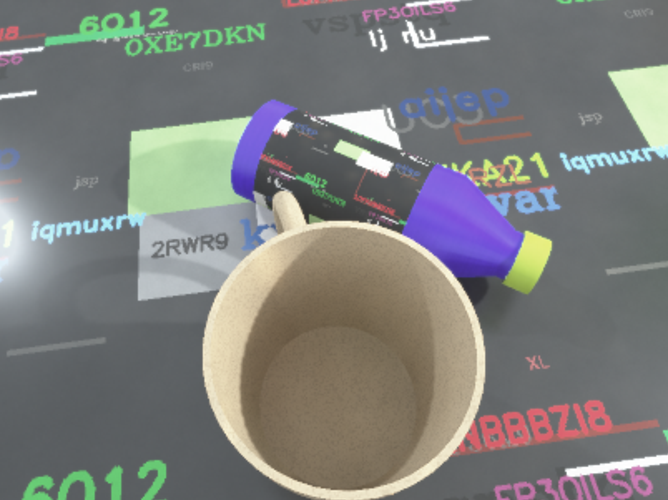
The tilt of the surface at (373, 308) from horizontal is 84°.
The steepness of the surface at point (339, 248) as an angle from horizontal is 89°.
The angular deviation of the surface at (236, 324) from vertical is 2°.
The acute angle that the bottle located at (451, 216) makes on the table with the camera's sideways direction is 27°.
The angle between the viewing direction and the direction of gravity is 27°.
